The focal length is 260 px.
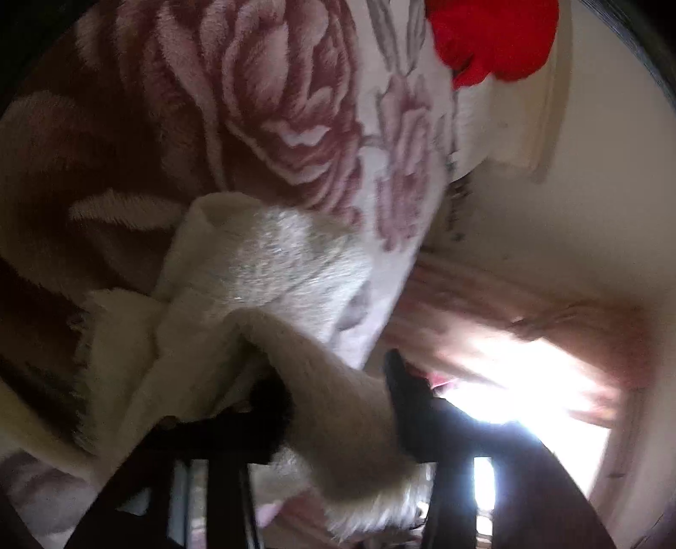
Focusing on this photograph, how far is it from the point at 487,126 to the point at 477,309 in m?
1.104

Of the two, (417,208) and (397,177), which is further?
(417,208)

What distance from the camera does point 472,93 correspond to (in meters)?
0.832

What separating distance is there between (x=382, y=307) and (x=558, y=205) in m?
1.685

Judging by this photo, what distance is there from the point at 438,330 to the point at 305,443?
1564mm

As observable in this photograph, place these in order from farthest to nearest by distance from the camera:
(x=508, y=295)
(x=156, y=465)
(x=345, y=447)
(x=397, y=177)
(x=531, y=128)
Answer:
(x=508, y=295), (x=531, y=128), (x=397, y=177), (x=345, y=447), (x=156, y=465)

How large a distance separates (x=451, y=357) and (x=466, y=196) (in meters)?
1.134

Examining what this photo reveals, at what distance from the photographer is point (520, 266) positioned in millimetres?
1771

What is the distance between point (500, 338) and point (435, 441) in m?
1.650

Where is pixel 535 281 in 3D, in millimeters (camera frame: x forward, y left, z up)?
(1702, -1610, -34)

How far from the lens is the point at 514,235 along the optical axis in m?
1.684

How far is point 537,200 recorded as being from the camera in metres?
1.407

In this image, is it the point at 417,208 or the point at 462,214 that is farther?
the point at 462,214

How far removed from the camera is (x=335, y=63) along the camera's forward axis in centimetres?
19.6

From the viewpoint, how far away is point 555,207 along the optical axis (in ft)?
4.438

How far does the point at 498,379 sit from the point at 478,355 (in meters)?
0.208

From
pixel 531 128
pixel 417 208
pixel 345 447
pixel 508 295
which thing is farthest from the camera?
pixel 508 295

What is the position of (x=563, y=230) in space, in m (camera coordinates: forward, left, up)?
(1.397, -1.666, 0.360)

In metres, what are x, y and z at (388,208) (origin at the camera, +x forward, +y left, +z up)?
(0.468, -0.093, 0.122)

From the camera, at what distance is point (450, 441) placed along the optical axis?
60mm

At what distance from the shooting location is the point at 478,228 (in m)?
1.819

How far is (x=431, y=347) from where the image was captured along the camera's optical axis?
146.5 centimetres

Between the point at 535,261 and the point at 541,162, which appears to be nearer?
the point at 541,162
